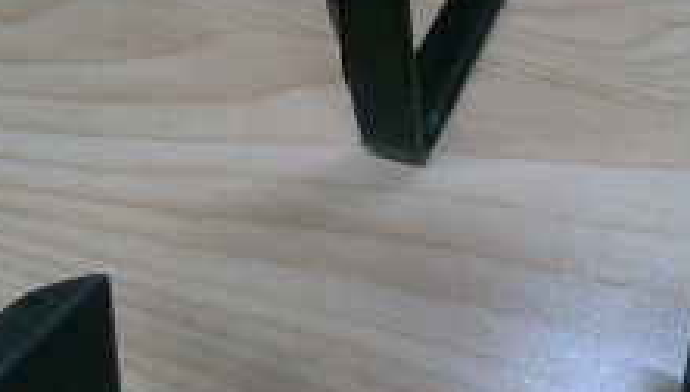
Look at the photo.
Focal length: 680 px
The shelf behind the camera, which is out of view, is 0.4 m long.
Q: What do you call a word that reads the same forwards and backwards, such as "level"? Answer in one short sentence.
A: A word that reads the same both ways is called a palindrome.
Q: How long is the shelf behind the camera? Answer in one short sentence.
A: The shelf behind the camera is 0.4 m long.
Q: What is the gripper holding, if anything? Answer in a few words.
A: Nothing that can be seen
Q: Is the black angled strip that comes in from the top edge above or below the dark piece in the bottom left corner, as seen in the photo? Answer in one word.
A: Above
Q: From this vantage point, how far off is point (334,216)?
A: From the lens, point (334,216) is about 171 mm away.
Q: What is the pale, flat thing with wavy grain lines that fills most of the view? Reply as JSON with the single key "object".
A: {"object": "wood-grain surface"}
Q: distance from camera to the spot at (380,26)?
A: From where the picture was taken, the spot at (380,26) is about 138 mm away.
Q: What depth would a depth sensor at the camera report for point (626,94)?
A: Relative to the camera, point (626,94) sits at a depth of 180 mm.
